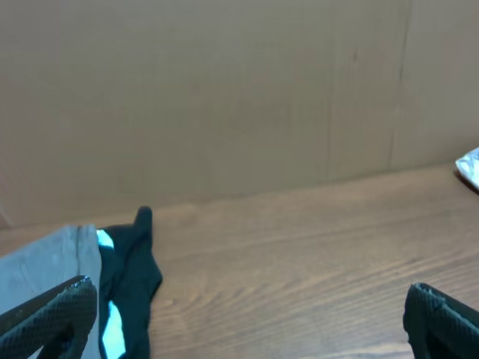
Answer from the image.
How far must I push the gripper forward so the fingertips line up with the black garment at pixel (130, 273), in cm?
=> 29.4 centimetres
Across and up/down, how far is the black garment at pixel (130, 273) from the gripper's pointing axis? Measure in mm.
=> left 180 millimetres and down 259 millimetres
